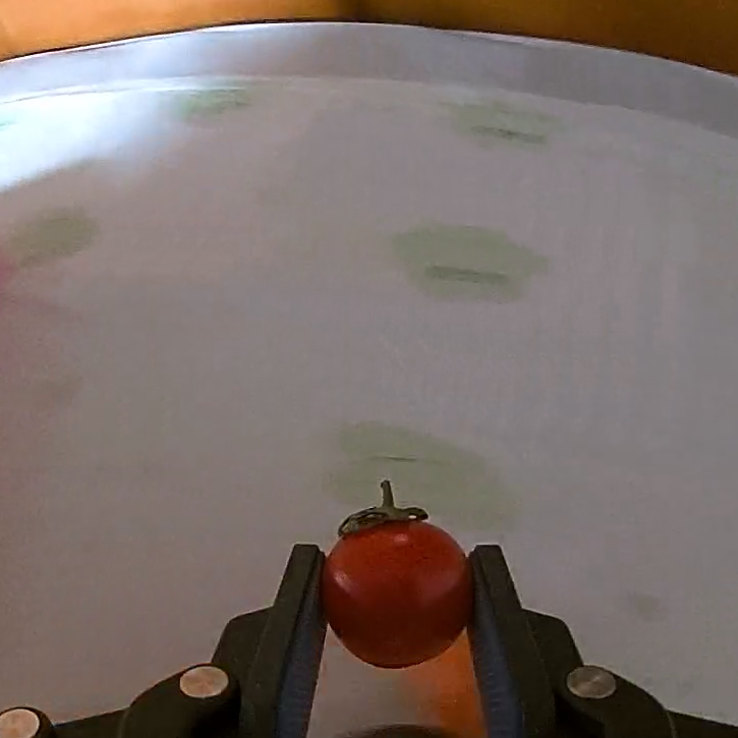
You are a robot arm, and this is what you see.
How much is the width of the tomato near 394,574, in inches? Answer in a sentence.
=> The tomato near 394,574 is approximately 1.1 in in width.
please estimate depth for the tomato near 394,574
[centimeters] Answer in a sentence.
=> In camera coordinates, the tomato near 394,574 has a depth of 10.7 cm.
